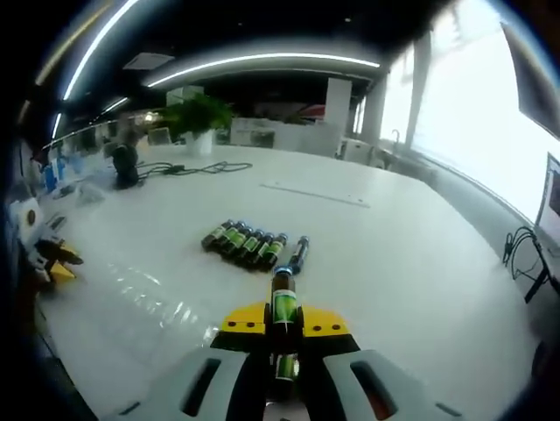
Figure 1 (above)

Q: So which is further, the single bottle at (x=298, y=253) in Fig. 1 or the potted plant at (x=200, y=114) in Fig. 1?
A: the potted plant
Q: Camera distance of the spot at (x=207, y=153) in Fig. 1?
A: 0.836 meters
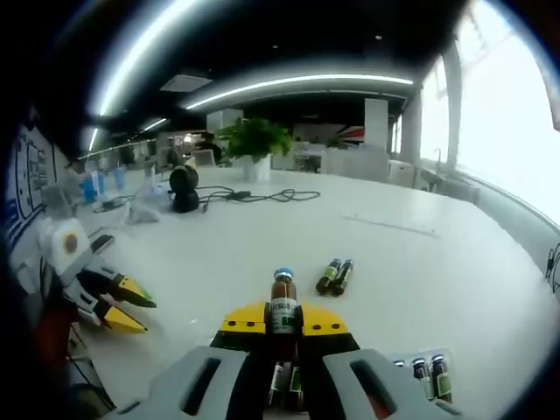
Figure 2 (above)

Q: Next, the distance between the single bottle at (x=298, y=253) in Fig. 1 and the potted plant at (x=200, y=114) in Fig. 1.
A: 0.755 meters
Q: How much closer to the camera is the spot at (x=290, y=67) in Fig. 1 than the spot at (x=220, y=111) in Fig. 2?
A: 1.087 meters
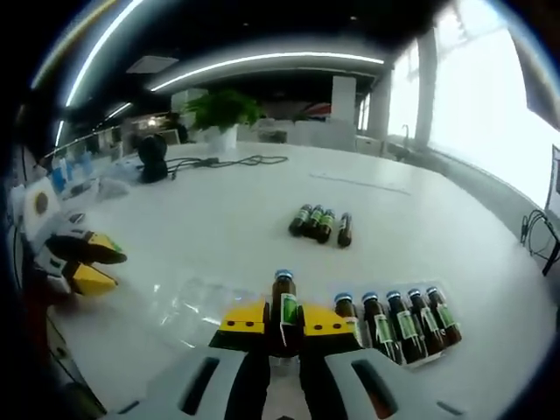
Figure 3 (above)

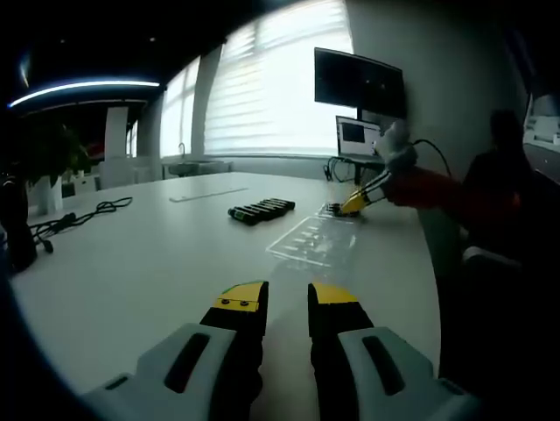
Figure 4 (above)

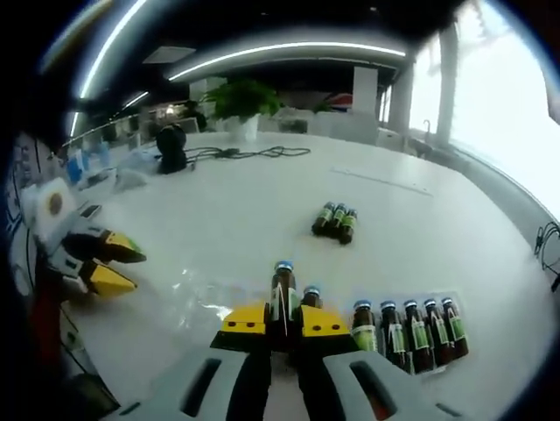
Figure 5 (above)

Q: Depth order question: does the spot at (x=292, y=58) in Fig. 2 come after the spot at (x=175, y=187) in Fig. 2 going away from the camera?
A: yes
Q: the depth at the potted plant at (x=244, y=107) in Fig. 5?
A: 0.681 meters
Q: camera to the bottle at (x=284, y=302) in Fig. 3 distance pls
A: 0.099 meters
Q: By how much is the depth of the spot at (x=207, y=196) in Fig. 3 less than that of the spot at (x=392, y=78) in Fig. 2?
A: 2.219 meters
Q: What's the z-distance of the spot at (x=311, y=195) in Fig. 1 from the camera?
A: 0.459 meters
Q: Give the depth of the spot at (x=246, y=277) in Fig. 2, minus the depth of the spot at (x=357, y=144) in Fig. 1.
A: -2.210 meters
